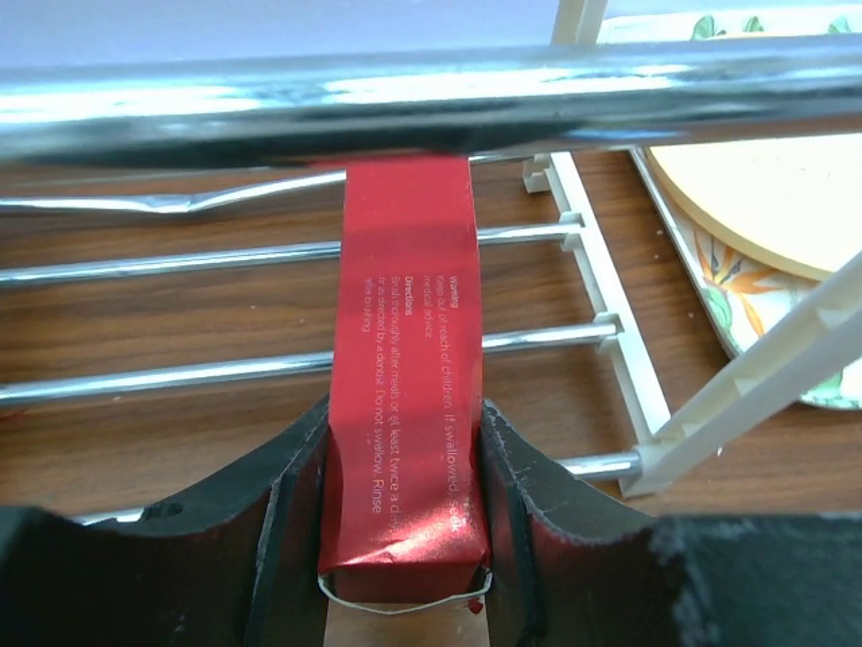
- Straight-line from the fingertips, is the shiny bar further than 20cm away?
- no
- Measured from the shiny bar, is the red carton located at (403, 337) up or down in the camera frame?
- down
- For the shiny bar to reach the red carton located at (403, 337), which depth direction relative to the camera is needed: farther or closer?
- farther
